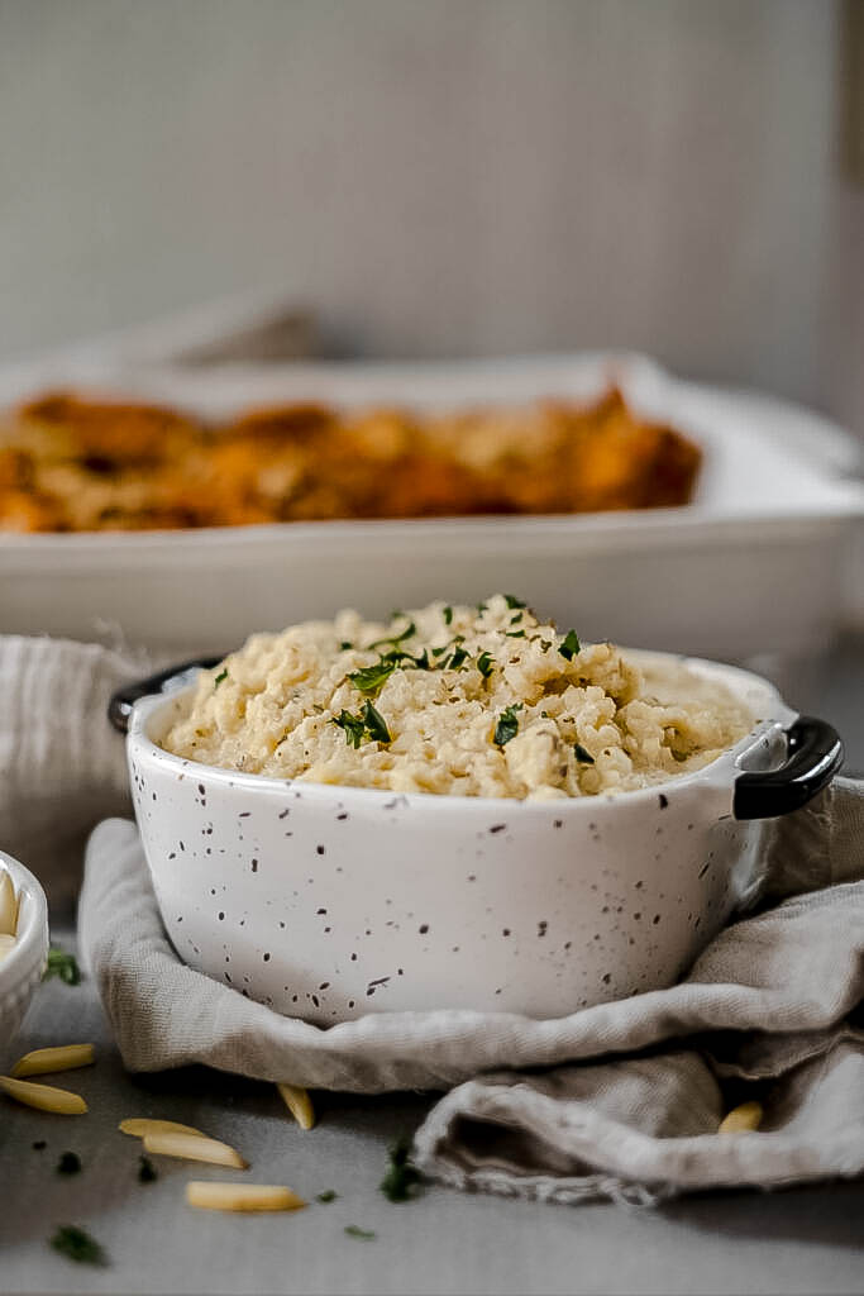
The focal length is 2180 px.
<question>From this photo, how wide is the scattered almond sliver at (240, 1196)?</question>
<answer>0.4 cm</answer>
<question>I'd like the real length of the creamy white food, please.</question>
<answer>10.7 cm</answer>
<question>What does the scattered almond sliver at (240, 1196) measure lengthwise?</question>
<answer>2.0 cm</answer>
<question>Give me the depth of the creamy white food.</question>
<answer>41.3 cm</answer>
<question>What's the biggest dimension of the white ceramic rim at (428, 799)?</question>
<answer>12.6 cm</answer>
